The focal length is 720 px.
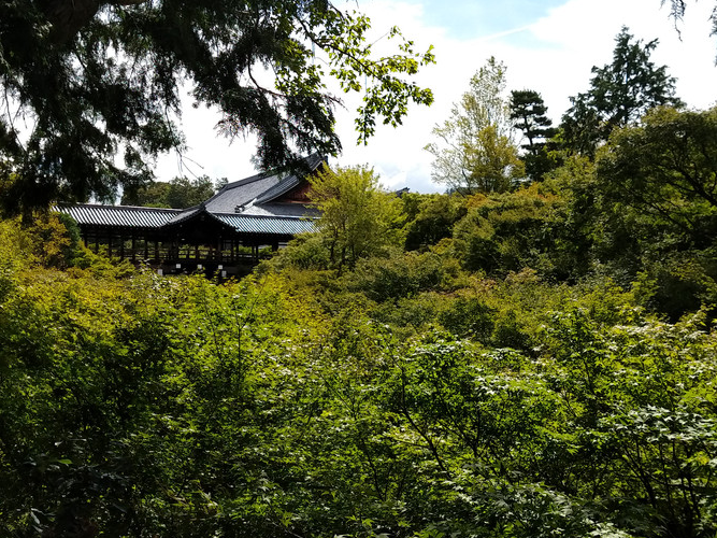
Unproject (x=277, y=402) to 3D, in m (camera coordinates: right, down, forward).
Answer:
(-0.63, 1.06, 5.60)

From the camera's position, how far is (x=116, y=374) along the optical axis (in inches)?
245

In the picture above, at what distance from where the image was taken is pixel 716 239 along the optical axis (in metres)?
13.1

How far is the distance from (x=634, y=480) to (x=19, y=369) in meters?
5.42

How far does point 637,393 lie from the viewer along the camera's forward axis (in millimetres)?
4524

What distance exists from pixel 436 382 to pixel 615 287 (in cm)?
680

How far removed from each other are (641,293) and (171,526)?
360 inches

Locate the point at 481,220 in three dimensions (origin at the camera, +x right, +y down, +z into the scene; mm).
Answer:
(3386, -1331, 19888)

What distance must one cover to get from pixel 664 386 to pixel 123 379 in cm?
435

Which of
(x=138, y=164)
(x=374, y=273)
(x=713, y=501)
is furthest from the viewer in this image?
(x=374, y=273)

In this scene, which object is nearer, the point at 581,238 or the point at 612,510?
the point at 612,510

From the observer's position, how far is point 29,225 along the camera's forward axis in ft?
22.5

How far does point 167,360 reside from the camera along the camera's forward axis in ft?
20.7

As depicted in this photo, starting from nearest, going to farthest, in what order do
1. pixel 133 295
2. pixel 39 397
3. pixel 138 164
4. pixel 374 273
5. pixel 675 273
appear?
pixel 39 397, pixel 138 164, pixel 133 295, pixel 675 273, pixel 374 273

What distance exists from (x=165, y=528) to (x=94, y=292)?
21.0 ft

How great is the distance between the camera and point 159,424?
212 inches

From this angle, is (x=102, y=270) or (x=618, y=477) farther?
(x=102, y=270)

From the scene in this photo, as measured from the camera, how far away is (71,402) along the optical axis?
5.78 m

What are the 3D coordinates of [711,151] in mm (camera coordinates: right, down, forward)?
(6183, -2050, 12665)

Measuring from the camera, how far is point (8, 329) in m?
8.26

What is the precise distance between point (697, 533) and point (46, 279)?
9.95 metres

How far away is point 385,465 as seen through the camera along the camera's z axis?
4.80 meters

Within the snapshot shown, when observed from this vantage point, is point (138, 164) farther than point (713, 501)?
Yes
